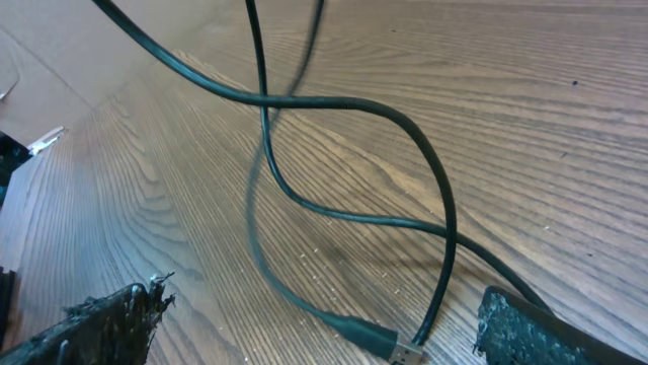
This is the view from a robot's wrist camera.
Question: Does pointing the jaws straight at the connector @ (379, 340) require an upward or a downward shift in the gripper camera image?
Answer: down

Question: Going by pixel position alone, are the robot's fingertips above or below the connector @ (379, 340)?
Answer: above

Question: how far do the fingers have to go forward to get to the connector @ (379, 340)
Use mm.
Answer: about 48 millimetres

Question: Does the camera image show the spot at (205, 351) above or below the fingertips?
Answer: below

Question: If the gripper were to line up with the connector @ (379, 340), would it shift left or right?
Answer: right

